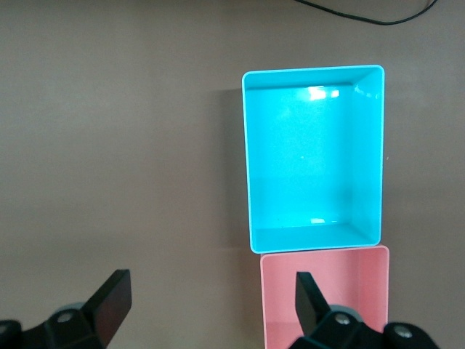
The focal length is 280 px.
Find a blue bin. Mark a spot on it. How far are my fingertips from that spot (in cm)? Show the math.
Where the fingertips would meet: pixel (215, 278), depth ≈ 16.4 cm
Blue bin: pixel (314, 119), depth ≈ 57.6 cm
Forward = object depth - fingertip depth = 57.6 - 16.4 = 41.2 cm
Right of the fingertips ≈ 17.5 cm
Down from the fingertips ≈ -17.5 cm
Straight-line distance = √(forward² + right² + down²) = √(41.2² + 17.5² + (-17.5)²) = 48.1 cm
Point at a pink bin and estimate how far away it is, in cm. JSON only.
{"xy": [351, 276], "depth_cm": 62.2}
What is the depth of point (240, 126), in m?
0.58
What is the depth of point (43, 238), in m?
0.60
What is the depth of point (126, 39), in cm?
55.0
